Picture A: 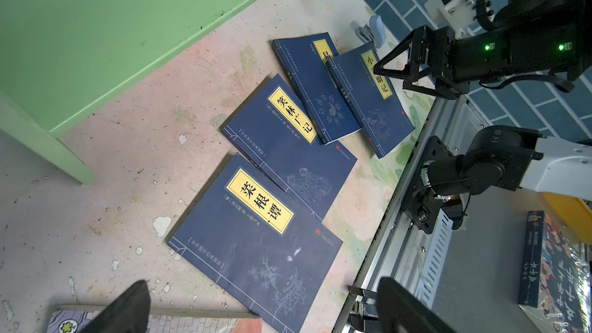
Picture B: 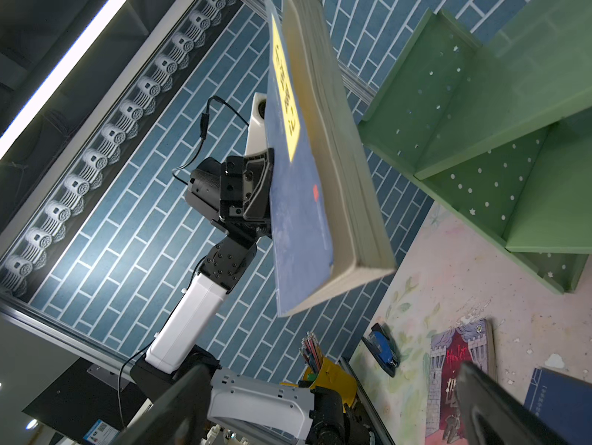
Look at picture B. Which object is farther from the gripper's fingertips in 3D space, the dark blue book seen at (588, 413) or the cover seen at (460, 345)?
the cover
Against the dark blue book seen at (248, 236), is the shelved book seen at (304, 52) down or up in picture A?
up
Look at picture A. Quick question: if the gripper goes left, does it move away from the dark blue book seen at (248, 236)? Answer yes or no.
no
